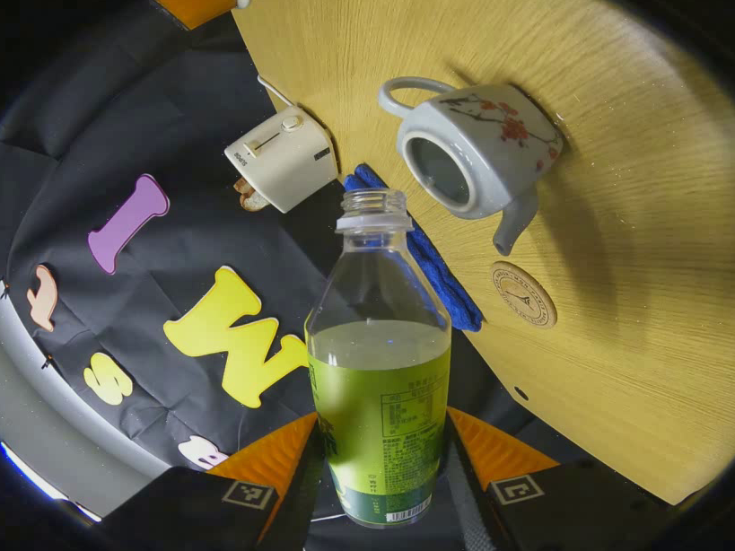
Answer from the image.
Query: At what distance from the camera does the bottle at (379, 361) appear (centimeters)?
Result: around 8.9 centimeters
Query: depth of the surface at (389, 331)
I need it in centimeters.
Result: around 9.2 centimeters
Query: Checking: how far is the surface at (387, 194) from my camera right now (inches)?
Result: around 3.9 inches
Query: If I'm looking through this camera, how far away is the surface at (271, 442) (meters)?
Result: around 0.095 meters
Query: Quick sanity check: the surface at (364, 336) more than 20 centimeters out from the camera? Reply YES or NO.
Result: NO
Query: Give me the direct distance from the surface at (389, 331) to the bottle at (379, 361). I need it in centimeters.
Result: around 1.2 centimeters
